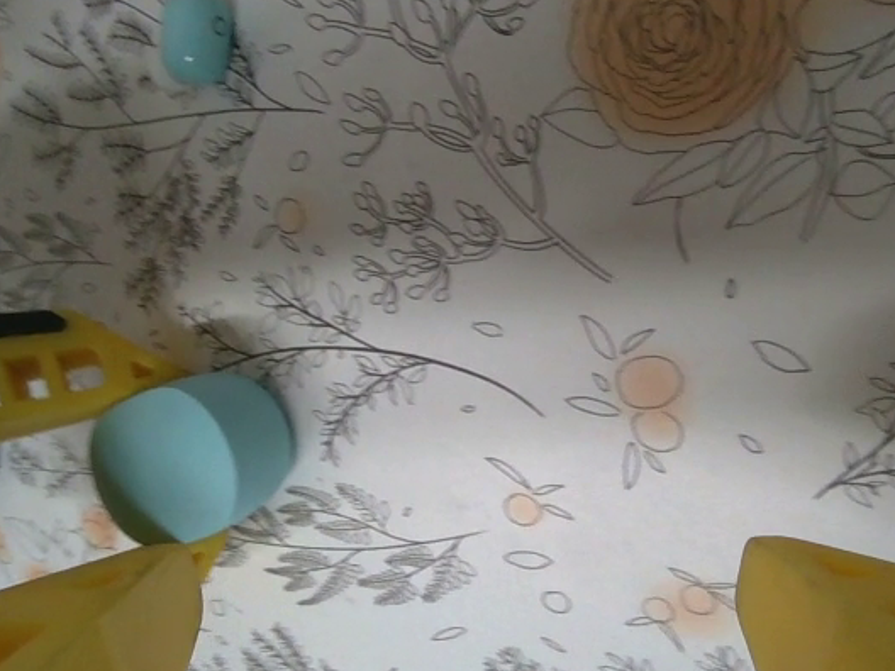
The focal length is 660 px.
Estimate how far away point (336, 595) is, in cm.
18.2
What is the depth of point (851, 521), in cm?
11.8
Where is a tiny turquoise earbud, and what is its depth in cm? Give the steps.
Location: (197, 19)
Edge pixels: (161, 38), (231, 38)
Apparent size = 231 - 161 = 70 px
Real size ≈ 1.6 cm
Depth = focal length × real size / apparent size = 660 × 1.6 / 70 = 15.1 cm
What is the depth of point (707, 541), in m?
0.131
